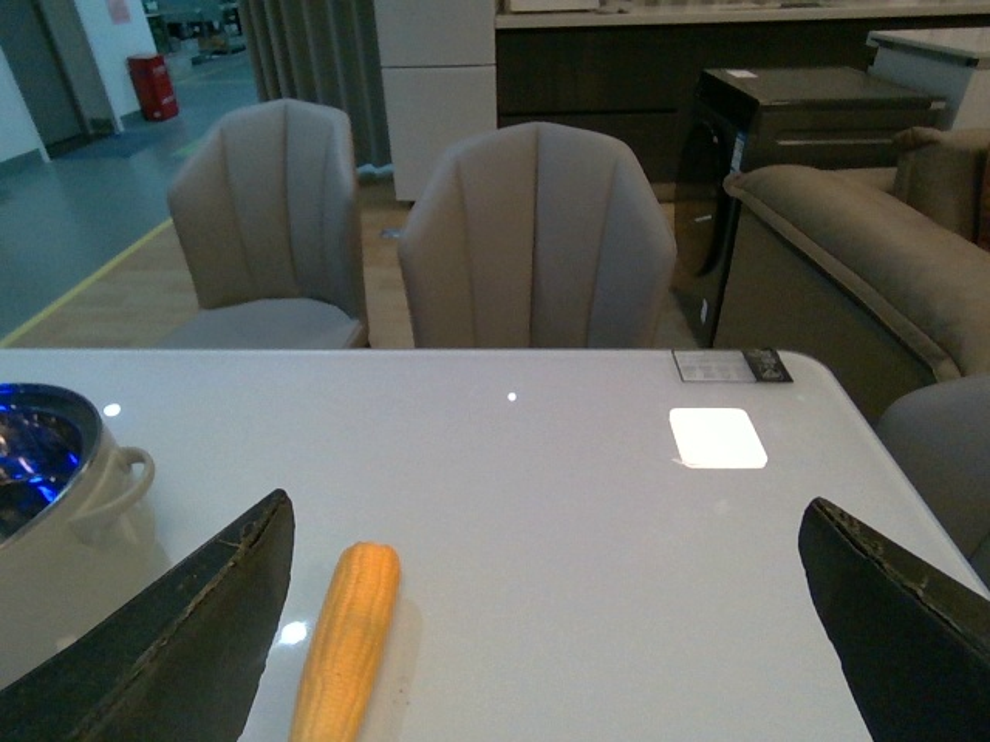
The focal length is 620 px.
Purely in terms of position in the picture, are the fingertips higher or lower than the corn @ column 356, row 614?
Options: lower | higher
higher
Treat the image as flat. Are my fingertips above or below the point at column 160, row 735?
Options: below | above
above
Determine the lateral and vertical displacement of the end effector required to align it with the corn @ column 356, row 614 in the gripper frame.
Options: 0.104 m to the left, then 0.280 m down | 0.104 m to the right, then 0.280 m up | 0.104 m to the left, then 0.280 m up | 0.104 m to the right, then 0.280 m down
0.104 m to the left, then 0.280 m down
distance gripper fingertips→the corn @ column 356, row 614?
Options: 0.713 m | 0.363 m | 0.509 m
0.363 m
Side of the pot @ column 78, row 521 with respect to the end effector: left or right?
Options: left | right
left
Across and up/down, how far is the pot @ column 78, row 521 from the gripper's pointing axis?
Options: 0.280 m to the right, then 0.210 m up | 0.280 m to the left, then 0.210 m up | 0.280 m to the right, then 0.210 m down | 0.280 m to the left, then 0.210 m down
0.280 m to the left, then 0.210 m down
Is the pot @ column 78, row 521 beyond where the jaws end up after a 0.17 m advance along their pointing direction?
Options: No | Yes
Yes
